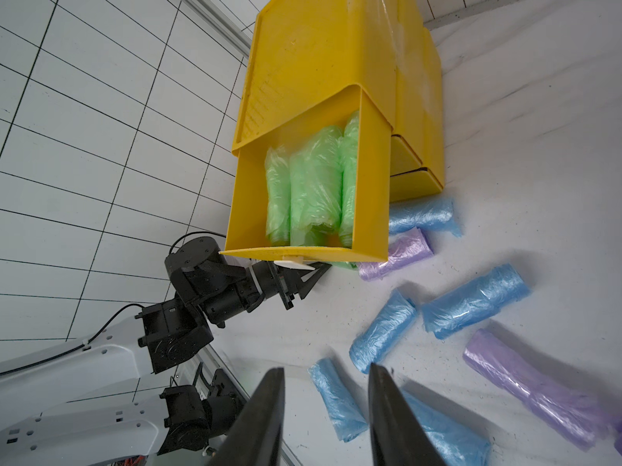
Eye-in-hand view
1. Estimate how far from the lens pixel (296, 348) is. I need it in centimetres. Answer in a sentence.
The distance between the lens and pixel (296, 348) is 48 cm.
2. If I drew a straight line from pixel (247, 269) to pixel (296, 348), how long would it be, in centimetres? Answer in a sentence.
A string stretched from pixel (247, 269) to pixel (296, 348) would measure 17 cm.
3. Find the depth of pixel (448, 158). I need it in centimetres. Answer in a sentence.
The distance from the camera to pixel (448, 158) is 36 cm.
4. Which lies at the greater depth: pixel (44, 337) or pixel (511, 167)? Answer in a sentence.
Depth comparison of pixel (44, 337) and pixel (511, 167): the farther is pixel (44, 337).
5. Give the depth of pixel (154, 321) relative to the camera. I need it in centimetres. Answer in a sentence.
The estimated depth of pixel (154, 321) from the camera is 36 cm.
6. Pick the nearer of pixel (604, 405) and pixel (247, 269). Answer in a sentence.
Between pixel (247, 269) and pixel (604, 405), the nearer to the camera turns out to be pixel (604, 405).
